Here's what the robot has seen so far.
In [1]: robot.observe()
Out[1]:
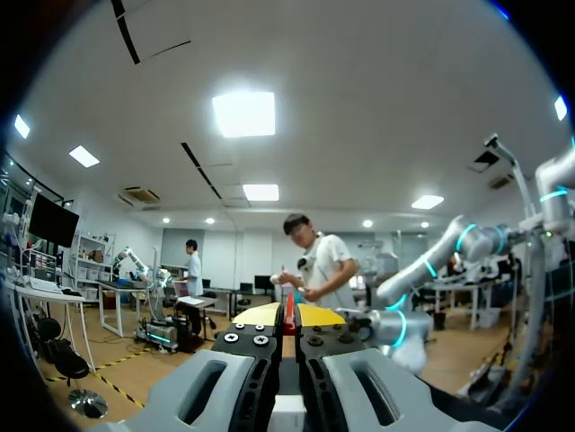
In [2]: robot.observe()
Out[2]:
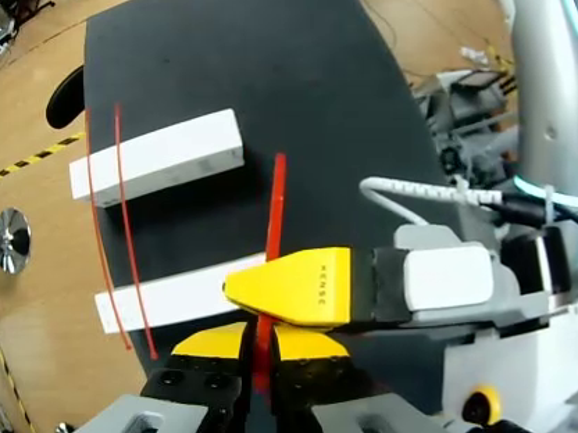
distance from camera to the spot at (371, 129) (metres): 0.55
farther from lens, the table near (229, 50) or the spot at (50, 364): spot at (50, 364)
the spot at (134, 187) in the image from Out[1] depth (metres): 2.79
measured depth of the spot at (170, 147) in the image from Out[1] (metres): 1.95
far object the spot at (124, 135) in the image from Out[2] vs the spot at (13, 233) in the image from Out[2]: spot at (13, 233) in the image from Out[2]
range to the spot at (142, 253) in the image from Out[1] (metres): 4.31
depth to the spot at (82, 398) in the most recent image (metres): 1.09
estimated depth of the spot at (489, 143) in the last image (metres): 1.10
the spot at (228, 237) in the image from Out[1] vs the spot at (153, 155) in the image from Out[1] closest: spot at (153, 155) in the image from Out[1]
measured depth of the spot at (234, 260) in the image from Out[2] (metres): 0.50
